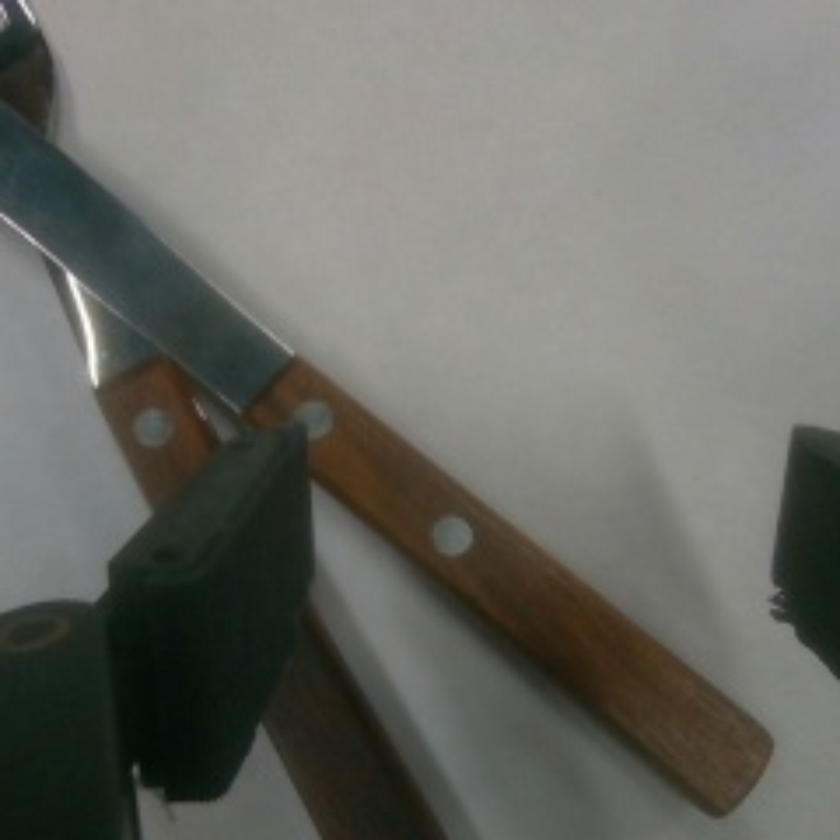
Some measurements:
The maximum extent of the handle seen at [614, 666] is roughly 97 millimetres.
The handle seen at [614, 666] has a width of 14 millimetres.
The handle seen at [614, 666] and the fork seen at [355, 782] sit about 44 millimetres from each other.
